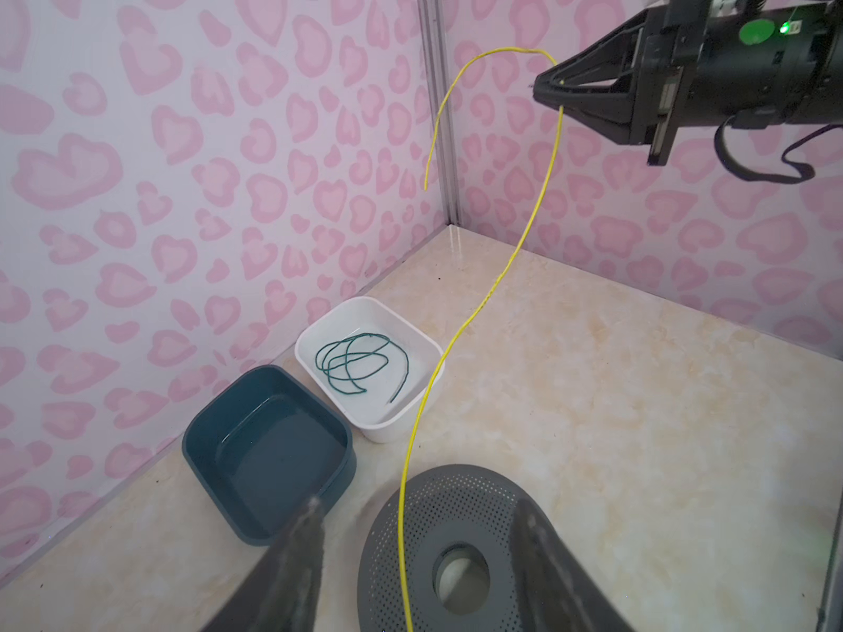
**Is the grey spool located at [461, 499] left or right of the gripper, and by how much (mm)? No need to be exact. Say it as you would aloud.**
Fifty-three millimetres to the right.

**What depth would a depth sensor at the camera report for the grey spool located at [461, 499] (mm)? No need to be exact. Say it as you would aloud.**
Three hundred seventy-eight millimetres.

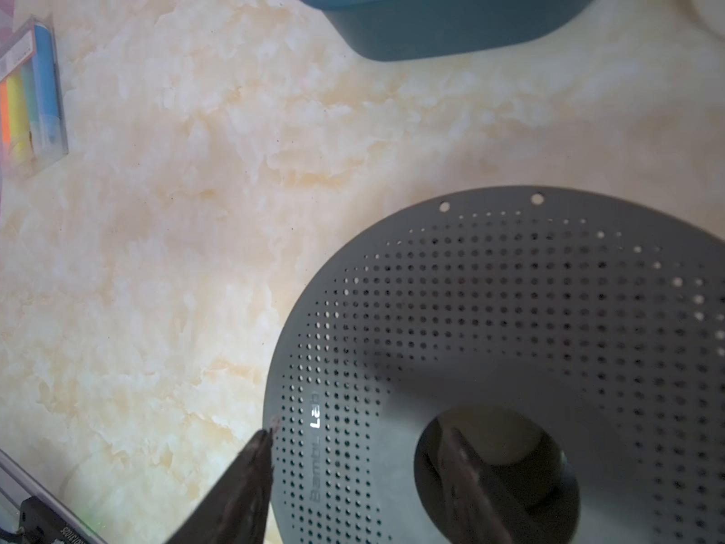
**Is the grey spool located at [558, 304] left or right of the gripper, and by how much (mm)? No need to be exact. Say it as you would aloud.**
Sixty-seven millimetres to the right.

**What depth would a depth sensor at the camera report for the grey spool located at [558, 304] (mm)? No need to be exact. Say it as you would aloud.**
Ninety-eight millimetres.

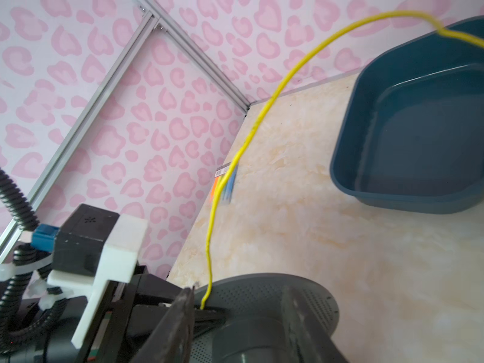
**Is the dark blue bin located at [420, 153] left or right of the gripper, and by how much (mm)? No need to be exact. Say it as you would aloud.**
Two hundred sixty-five millimetres to the right.

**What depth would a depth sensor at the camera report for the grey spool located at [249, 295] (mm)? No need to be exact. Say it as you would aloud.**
One hundred seventy-seven millimetres.

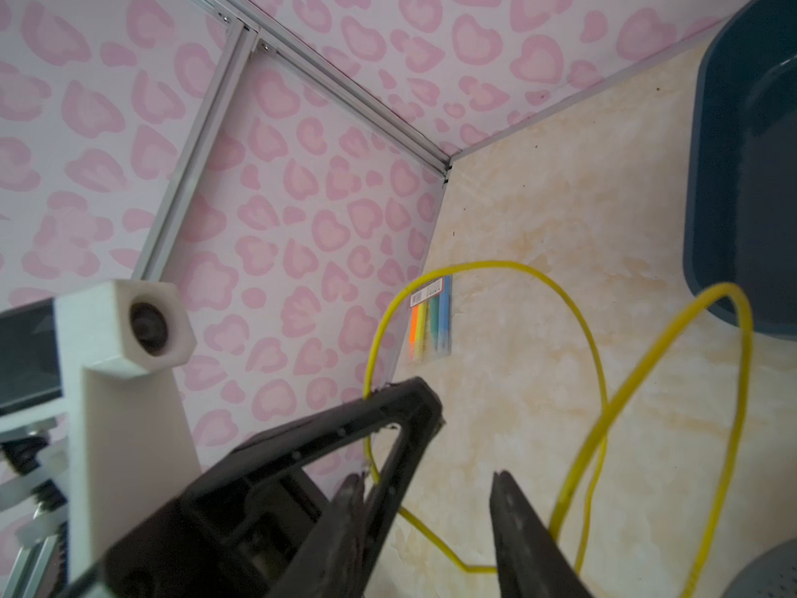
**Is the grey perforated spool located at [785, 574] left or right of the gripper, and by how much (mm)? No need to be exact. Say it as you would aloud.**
One hundred seventy-two millimetres to the right.

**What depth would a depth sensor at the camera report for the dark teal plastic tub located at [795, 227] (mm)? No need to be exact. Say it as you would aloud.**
Two hundred thirty-nine millimetres.

